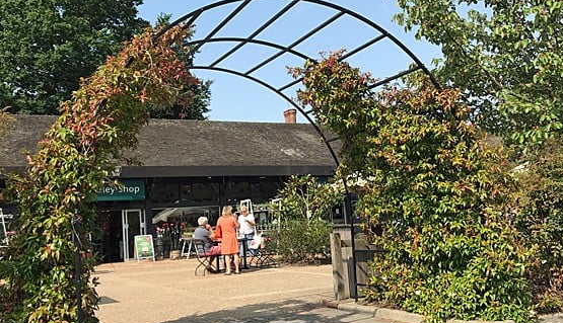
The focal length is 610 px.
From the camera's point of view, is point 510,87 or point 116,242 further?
point 116,242

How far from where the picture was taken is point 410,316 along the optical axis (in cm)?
788

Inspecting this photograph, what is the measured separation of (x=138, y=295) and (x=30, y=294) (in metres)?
6.31

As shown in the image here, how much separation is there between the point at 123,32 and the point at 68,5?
3.66 m

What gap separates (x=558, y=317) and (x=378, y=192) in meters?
2.69

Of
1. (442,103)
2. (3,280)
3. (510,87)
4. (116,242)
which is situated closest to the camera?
(3,280)

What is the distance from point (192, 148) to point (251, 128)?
5409 millimetres

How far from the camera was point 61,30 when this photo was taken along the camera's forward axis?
34.2 meters

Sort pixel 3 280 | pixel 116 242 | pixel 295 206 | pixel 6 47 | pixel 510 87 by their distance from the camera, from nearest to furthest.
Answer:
pixel 3 280 < pixel 510 87 < pixel 295 206 < pixel 116 242 < pixel 6 47

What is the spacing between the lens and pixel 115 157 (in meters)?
6.24

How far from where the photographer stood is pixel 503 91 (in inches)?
376

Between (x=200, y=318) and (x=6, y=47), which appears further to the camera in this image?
(x=6, y=47)

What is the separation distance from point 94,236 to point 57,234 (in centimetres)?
53

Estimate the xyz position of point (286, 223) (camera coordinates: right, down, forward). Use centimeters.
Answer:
(14, 173, 1707)

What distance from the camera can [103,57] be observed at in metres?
36.2

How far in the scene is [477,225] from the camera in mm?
7614

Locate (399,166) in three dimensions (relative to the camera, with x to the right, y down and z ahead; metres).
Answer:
(1.53, 0.07, 8.01)

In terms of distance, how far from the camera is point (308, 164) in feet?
84.0

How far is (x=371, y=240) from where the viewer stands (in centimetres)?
878

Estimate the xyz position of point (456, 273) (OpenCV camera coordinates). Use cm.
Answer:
(219, 141, 769)

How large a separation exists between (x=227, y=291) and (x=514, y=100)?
6.07m

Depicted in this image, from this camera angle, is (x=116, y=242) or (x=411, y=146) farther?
(x=116, y=242)

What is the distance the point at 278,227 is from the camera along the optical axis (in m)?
17.8
